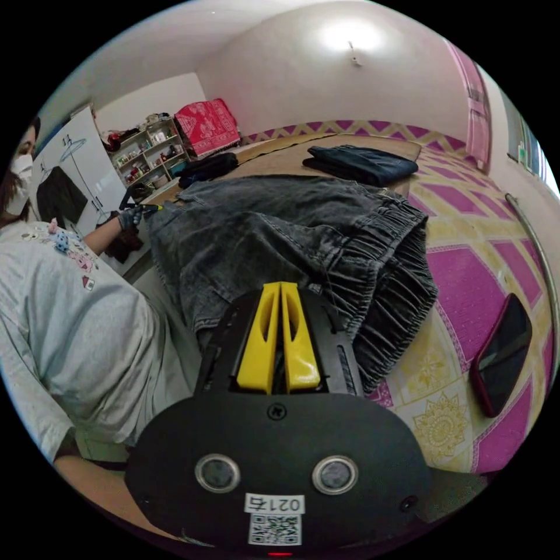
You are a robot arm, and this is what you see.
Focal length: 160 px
Operator: The point at x=331, y=234 or the point at x=144, y=352: which one is nearer the camera?
A. the point at x=331, y=234
B. the point at x=144, y=352
Robot: A.
Operator: depth of the point at x=140, y=261
A. 225.3 centimetres
B. 342.1 centimetres
C. 519.6 centimetres
D. 148.3 centimetres
Robot: A.
Operator: In this picture, how far from the camera is the point at x=179, y=156?
A. 216.7 centimetres
B. 102.3 centimetres
Robot: A.
Operator: Would you say the point at x=252, y=206 sits under 20 centimetres away from the camera?
A. No
B. Yes
Robot: A.
Operator: Can you measure the point at x=334, y=223 to the point at x=140, y=261?
A. 676.8 centimetres
B. 325.2 centimetres
Robot: B.
